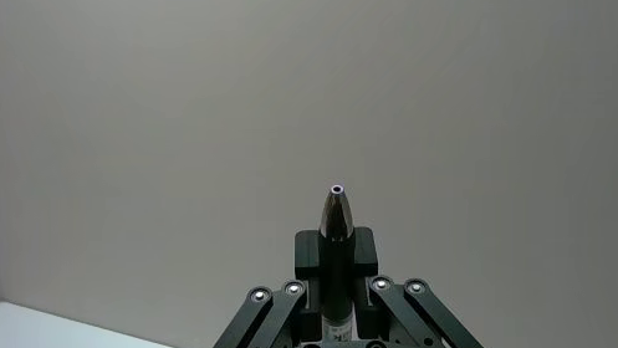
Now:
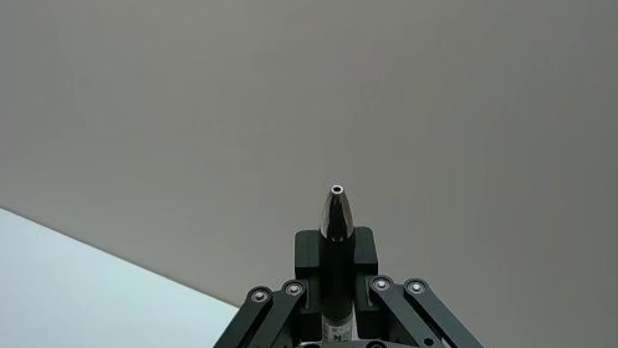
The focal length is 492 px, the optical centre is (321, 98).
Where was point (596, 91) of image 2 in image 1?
[520, 148]
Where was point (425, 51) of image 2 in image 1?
[388, 135]
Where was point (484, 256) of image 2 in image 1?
[467, 295]
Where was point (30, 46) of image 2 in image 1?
[76, 173]
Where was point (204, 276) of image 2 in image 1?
hidden
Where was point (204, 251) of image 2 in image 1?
hidden
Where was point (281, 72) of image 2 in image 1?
[281, 167]
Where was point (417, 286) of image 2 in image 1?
on the gripper
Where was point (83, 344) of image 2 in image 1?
out of view
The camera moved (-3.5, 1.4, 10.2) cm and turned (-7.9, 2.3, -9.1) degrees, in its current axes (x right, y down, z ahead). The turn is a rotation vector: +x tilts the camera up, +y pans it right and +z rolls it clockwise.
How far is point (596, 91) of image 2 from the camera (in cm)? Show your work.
Match in image 1: (520, 148)
Lens distortion: small
Corrected for the turn = (520, 148) rotated by (7.9, -2.3, 9.1) degrees = (491, 109)
Shift in x = 491 - 596 = -105 px
Pixels from centre = 491 - 321 = 170 px
Depth = (focal length * move right - pixels from centre * move ahead) / shift = (492 * (-3.5) - 170 * 10.2) / (-105) = (-1722 - 1734) / (-105) = -3456 / (-105) = 32.9 cm
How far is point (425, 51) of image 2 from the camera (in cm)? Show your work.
Match in image 1: (388, 135)
Lens distortion: small
Corrected for the turn = (388, 135) rotated by (7.9, -2.3, 9.1) degrees = (367, 76)
Shift in x = 367 - 425 = -58 px
Pixels from centre = 367 - 321 = 46 px
Depth = (focal length * move right - pixels from centre * move ahead) / shift = (492 * (-3.5) - 46 * 10.2) / (-58) = (-1722 - 469.2) / (-58) = -2191.2 / (-58) = 37.8 cm
